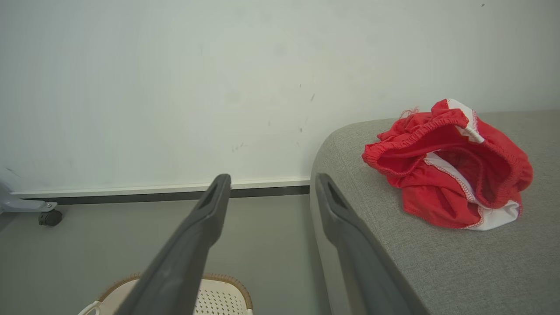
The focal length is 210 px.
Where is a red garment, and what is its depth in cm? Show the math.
Pixel: (446, 158)
Edges: (410, 115), (499, 225)
Span in the image = sqrt((499 - 410)^2 + (225 - 115)^2) = 141 px
Actual span: about 16.1 cm
Distance = focal length * actual span / span in the image = 210 * 16.1 / 141 = 24.0 cm
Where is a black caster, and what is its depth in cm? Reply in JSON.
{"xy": [49, 218], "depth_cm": 66.5}
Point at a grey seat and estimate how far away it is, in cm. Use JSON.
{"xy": [477, 272], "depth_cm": 18.4}
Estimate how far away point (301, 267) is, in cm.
55.0
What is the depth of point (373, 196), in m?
0.290
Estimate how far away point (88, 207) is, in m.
0.754
